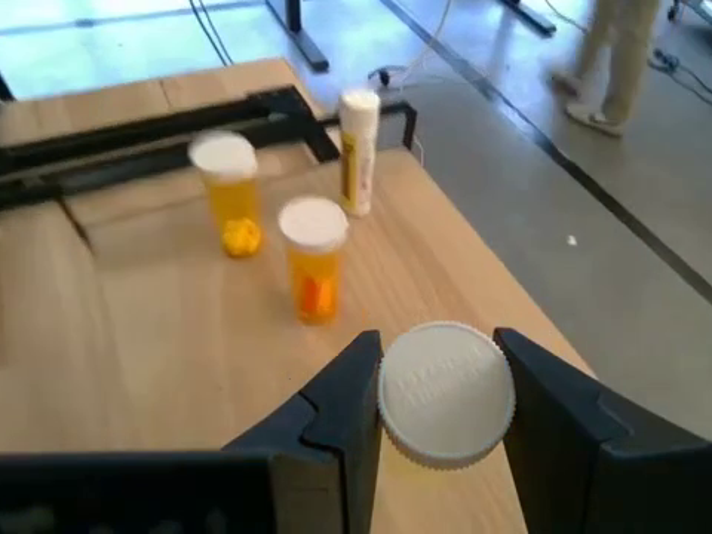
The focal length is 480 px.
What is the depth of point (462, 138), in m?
2.01
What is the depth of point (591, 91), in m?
2.29
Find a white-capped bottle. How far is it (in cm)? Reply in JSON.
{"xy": [445, 399], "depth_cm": 8.6}
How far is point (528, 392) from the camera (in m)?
0.08
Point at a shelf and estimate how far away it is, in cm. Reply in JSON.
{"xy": [135, 356], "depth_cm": 21.2}
